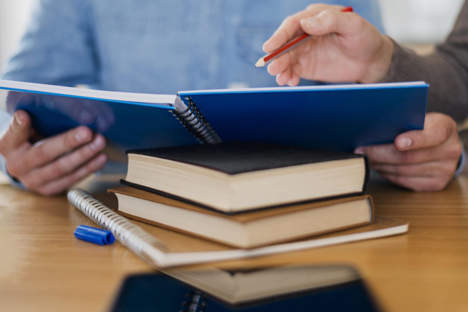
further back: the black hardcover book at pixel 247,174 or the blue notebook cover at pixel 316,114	blue notebook cover
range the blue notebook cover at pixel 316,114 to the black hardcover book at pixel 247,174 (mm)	112
